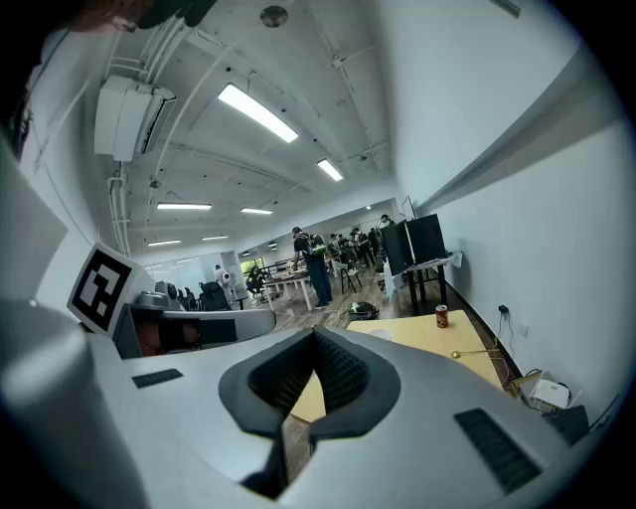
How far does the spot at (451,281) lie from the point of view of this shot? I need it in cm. ~184.8cm
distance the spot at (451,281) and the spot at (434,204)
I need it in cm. ~124.6cm
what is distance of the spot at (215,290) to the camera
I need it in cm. ~218.5cm
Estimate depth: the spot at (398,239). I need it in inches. ~55.3in
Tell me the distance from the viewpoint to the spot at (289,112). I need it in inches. ~71.4in
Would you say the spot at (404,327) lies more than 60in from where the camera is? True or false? false
